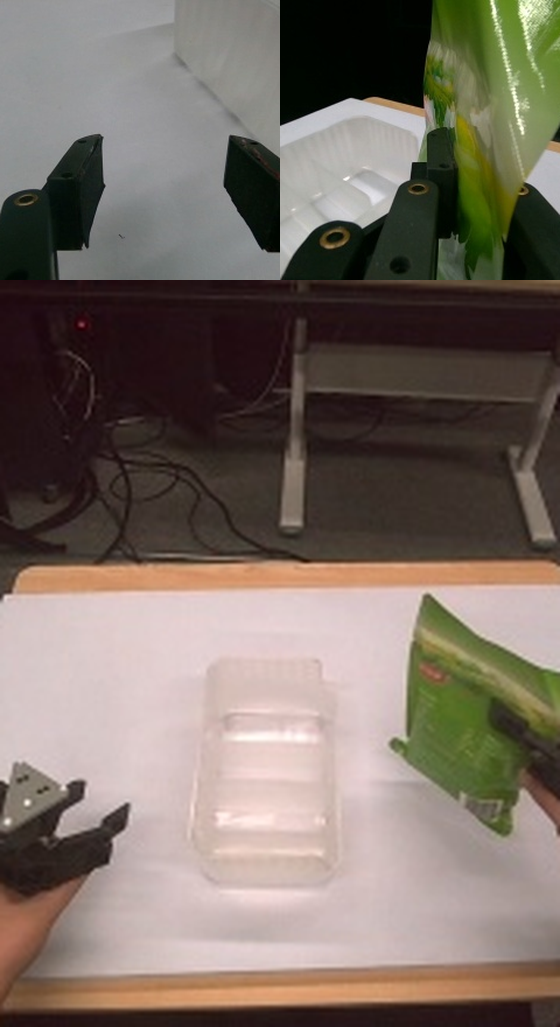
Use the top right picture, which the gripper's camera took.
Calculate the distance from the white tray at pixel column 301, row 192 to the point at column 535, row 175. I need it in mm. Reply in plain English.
Roughly 335 millimetres in a straight line.
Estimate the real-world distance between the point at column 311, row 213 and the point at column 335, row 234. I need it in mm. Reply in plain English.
Roughly 317 millimetres in a straight line.
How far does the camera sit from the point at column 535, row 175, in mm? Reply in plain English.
The camera is 371 millimetres from the point at column 535, row 175.
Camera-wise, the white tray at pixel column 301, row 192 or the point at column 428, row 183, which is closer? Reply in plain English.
The point at column 428, row 183 is nearer.
